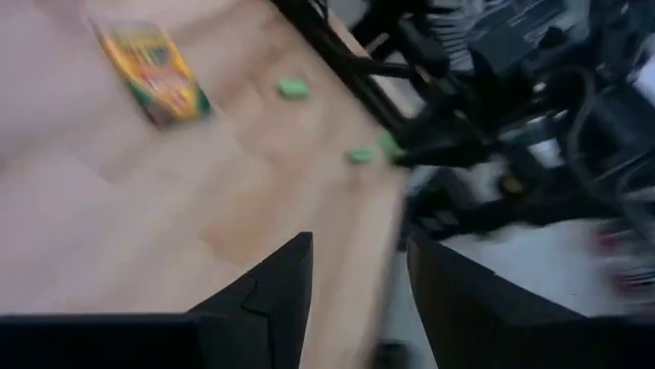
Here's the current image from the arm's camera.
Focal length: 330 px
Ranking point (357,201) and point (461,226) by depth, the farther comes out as point (461,226).
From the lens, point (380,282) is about 45.4 centimeters away.
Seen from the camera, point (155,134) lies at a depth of 31.4 centimeters.
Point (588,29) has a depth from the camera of 28.7 centimeters.
